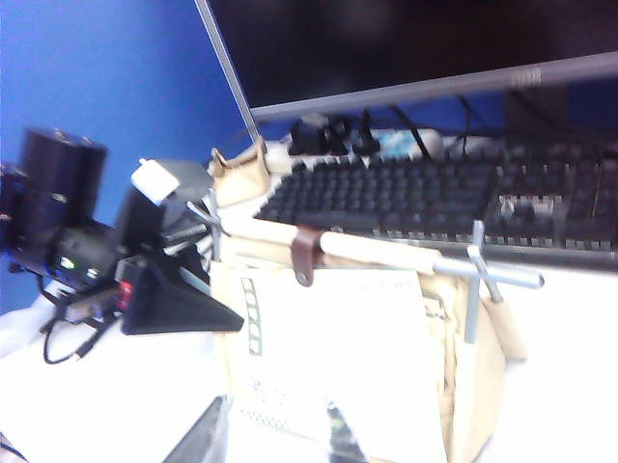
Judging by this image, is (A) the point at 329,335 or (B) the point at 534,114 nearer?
(A) the point at 329,335

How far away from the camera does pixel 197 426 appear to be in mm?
354

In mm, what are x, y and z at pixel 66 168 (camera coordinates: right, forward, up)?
(-185, 328, 46)

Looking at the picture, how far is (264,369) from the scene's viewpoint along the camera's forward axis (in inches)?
12.56

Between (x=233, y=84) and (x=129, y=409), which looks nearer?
(x=129, y=409)

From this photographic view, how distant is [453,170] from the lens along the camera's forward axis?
48.0cm

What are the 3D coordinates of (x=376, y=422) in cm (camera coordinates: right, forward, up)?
(3.7, 26.5, -11.5)

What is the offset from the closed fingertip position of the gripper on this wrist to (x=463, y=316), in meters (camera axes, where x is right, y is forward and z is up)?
(0.086, 0.132, -0.008)

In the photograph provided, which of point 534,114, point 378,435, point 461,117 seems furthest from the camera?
point 461,117

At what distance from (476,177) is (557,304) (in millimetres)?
157

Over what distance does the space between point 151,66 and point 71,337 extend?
1.327ft

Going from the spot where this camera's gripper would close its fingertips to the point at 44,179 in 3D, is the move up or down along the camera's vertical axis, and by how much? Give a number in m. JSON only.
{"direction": "up", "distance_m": 0.074}

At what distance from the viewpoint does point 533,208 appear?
401mm

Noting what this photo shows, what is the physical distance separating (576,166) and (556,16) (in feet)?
0.450

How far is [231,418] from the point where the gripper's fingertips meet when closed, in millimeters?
292

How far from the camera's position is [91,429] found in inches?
15.33

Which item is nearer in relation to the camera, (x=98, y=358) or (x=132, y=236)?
(x=132, y=236)

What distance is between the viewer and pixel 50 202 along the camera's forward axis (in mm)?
329

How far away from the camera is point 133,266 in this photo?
12.19 inches

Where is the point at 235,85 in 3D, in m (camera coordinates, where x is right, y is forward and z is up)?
(-0.097, 0.540, 0.178)

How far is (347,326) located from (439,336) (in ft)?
0.181

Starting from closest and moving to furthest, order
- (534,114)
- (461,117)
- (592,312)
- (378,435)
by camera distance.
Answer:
(378,435), (592,312), (534,114), (461,117)

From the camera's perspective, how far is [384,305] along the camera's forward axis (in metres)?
0.243

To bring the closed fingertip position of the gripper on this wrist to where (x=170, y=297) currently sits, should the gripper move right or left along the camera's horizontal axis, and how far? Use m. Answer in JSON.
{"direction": "left", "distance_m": 0.096}

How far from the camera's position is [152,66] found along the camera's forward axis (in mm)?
669

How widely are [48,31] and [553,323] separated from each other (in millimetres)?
647

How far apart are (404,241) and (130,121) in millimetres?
451
